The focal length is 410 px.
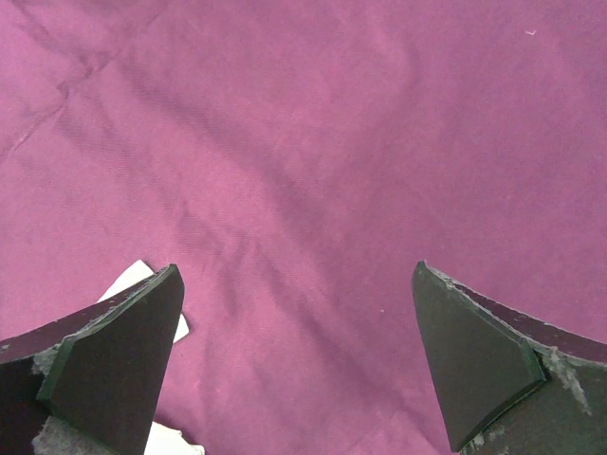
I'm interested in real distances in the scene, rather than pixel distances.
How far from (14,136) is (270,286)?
214 mm

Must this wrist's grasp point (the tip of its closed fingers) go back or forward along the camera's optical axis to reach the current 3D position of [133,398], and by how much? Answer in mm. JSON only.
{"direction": "back", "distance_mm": 44}

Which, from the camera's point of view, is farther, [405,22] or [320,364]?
[405,22]

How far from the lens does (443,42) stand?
0.284 m

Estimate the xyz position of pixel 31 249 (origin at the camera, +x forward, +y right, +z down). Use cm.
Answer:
(27.9, -18.7, 1.5)

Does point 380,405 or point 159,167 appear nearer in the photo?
point 380,405

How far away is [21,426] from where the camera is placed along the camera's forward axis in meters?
0.064

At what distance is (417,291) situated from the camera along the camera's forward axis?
5.73 inches

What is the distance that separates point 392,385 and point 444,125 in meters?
0.174

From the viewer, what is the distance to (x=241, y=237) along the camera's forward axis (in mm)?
274

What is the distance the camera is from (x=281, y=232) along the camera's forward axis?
273 mm

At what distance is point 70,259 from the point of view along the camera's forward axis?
0.277m

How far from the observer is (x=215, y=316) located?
10.56 inches

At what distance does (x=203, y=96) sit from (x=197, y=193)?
7.0cm

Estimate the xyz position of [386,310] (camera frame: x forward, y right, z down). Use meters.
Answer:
(0.264, 0.053, 0.053)

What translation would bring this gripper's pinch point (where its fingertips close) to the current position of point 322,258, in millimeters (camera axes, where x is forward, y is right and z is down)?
(120, 15, 3)

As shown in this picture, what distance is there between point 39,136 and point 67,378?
0.899 feet

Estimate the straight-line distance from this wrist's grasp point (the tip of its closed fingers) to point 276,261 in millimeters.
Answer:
123

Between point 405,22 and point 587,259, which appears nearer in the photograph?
point 587,259

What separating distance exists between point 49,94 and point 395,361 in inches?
11.98

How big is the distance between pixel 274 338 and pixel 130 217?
5.03 inches

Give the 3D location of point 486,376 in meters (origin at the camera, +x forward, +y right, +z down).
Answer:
(0.092, 0.041, 0.034)

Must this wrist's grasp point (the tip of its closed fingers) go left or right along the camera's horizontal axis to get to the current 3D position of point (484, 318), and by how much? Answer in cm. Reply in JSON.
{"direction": "right", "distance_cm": 4.4}

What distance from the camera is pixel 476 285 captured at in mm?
264

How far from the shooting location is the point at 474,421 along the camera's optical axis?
98 millimetres
